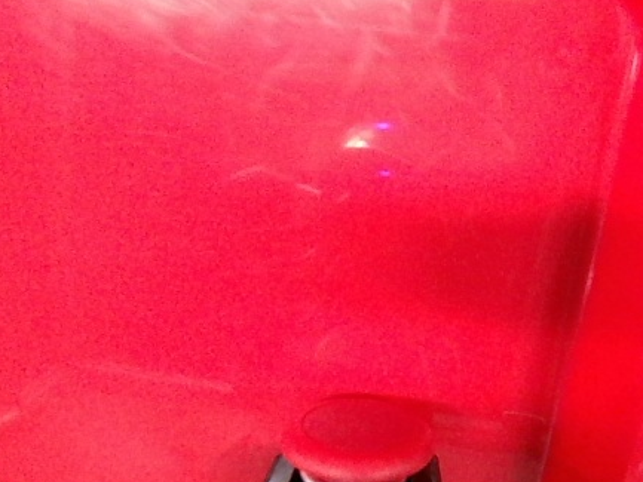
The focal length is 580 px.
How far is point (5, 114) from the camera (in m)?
0.137
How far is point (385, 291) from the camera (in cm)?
15.4
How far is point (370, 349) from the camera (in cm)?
15.9
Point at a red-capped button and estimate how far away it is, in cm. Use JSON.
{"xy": [355, 442], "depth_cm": 14.0}
